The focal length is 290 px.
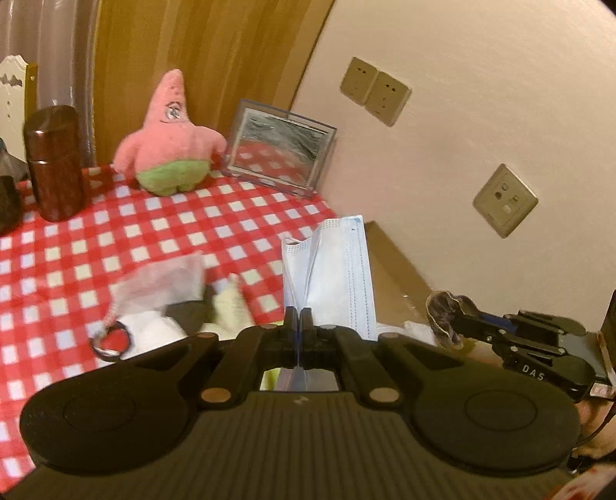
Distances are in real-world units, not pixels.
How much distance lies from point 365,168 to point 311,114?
22.1 cm

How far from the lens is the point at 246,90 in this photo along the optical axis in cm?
61.5

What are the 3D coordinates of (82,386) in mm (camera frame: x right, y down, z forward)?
(-54, 35, 49)

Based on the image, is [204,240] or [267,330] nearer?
[267,330]

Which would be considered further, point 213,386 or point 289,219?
point 289,219

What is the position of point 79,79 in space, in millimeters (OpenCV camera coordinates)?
(-429, -320, 363)

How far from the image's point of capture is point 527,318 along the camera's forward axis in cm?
21.5

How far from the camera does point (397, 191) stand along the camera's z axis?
53.8 cm

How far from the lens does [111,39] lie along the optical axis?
1.116 ft

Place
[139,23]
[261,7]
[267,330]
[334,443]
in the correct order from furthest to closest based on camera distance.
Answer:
1. [261,7]
2. [139,23]
3. [267,330]
4. [334,443]

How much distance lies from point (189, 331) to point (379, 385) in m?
0.320

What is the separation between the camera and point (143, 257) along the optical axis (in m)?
0.430

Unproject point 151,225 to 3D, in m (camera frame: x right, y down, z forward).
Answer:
(-0.273, -0.034, 0.477)

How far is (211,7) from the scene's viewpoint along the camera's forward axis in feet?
1.317

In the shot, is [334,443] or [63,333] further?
[63,333]

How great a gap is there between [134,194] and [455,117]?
0.617 m

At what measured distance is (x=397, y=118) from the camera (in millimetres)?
495

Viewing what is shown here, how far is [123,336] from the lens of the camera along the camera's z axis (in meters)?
0.320

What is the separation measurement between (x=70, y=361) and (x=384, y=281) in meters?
0.577

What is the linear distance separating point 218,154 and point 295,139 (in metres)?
0.172

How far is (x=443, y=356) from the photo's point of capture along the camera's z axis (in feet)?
0.239

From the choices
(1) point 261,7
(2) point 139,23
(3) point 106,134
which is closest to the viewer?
(2) point 139,23

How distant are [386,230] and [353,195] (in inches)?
4.40
